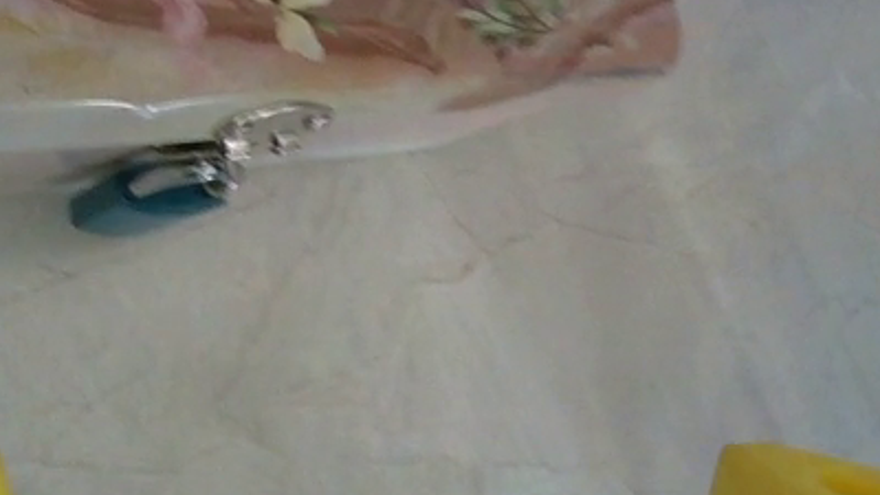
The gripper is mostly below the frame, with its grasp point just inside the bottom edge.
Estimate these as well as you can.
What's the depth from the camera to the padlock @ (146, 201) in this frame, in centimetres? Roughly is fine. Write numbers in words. seventeen centimetres
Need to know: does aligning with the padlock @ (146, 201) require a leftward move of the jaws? yes
